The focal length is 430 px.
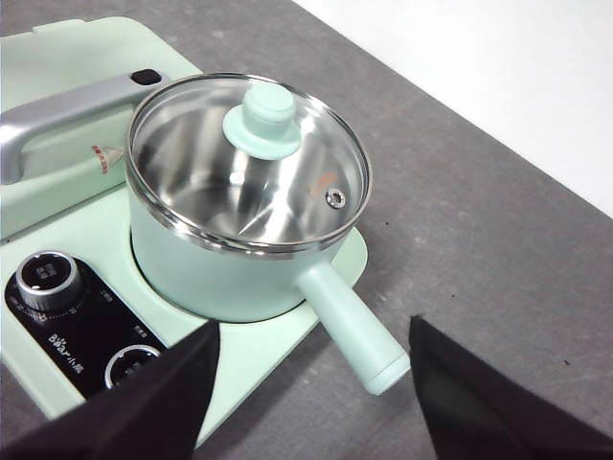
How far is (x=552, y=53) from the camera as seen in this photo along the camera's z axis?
0.572 meters

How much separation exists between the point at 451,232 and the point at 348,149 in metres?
0.253

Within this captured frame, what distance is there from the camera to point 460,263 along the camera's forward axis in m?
0.479

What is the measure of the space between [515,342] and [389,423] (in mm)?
170

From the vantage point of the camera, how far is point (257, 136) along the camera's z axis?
256mm

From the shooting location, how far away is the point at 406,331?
1.324 feet

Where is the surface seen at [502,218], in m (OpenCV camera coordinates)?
(0.238, -0.012, 0.548)

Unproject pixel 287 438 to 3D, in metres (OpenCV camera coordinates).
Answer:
(-0.019, 0.153, 0.316)

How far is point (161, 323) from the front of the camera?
0.285m

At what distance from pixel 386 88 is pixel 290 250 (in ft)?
1.642

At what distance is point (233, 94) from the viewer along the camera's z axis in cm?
32.4

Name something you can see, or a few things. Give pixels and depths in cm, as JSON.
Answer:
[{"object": "dark worktop", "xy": [497, 230], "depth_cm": 53.2}, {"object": "lid", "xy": [251, 158], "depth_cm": 26.3}, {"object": "side handle", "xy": [353, 324], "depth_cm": 25.1}]

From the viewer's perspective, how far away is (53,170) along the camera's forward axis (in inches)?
11.59

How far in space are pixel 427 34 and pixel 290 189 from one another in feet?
1.685

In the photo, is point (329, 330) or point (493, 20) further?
point (493, 20)

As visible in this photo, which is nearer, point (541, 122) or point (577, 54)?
point (577, 54)

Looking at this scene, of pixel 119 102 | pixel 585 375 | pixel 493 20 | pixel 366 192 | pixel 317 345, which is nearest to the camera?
pixel 366 192

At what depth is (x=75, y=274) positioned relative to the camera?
26.8 centimetres
